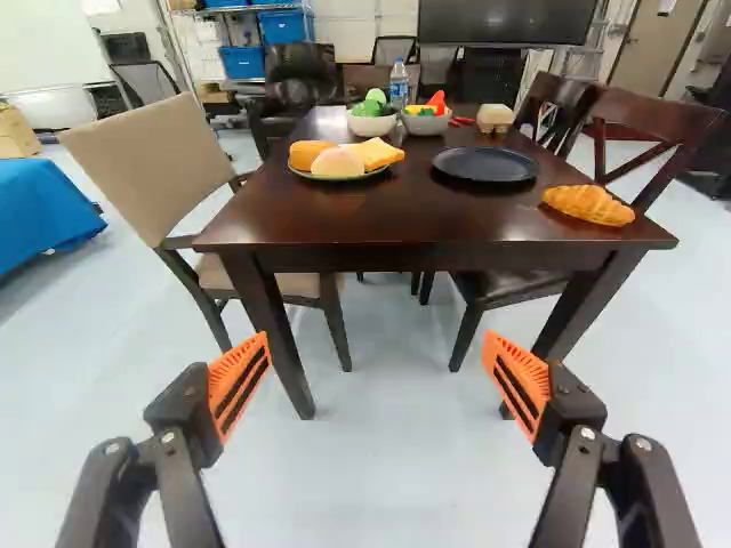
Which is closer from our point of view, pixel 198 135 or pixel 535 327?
pixel 198 135

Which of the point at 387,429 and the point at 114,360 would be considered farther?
the point at 114,360

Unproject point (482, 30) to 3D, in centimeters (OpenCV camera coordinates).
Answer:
(107.7, -256.9, 267.9)

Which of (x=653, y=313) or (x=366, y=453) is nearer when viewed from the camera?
(x=366, y=453)

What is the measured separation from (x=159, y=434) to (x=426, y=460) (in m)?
0.881

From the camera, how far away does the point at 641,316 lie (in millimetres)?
1244

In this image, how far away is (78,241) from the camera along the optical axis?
1651 mm

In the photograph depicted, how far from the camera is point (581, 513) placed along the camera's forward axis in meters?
0.080

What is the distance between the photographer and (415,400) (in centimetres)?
94.9

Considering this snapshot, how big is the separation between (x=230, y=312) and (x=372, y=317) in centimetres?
65.2

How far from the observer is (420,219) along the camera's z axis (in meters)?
0.486

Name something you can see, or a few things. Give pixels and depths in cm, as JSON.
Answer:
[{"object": "bottle", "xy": [399, 83], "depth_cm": 89.6}, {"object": "dark table", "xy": [424, 227], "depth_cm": 46.4}, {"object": "empty dark plate", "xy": [484, 167], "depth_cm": 67.4}, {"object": "golden croissant", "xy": [589, 206], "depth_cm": 45.7}]

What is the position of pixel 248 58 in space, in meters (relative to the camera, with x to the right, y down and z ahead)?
(-1.503, -2.675, 3.160)

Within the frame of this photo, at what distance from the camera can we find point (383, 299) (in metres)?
1.319

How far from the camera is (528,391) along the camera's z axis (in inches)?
5.06

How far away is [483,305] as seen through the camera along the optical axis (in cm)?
79.0

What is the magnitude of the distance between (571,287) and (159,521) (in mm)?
1163

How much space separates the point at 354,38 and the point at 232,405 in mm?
4511
